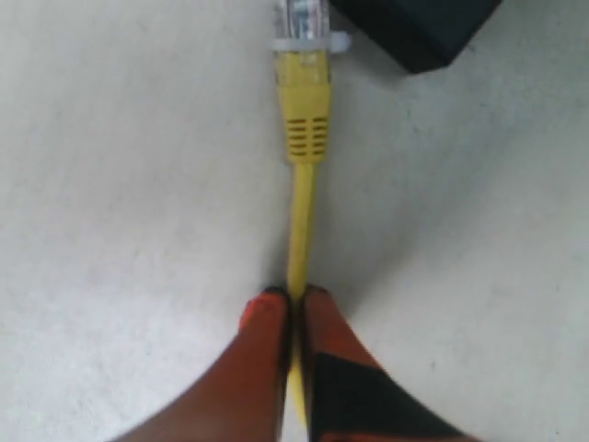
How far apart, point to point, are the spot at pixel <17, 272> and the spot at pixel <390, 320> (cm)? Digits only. 9.7
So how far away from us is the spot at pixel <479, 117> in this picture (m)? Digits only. 0.115
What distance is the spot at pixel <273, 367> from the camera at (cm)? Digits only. 7.8
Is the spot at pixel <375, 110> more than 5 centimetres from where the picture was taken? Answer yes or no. yes
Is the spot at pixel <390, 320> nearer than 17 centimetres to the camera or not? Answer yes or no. yes
